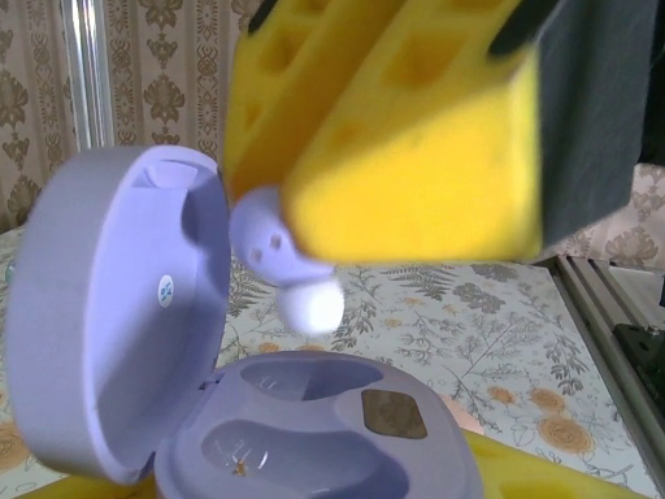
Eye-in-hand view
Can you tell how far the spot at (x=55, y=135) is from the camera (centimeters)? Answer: Its depth is about 73.4cm.
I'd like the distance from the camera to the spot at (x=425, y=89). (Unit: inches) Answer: The camera is 2.8in from the spot at (x=425, y=89).
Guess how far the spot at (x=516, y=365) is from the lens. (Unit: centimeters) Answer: Approximately 46.8cm.
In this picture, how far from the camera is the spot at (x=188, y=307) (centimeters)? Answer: I'd estimate 9.2cm.
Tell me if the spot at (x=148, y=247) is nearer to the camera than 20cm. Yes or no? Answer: Yes.
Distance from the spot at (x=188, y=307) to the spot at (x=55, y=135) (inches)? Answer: I'd say 30.3in.
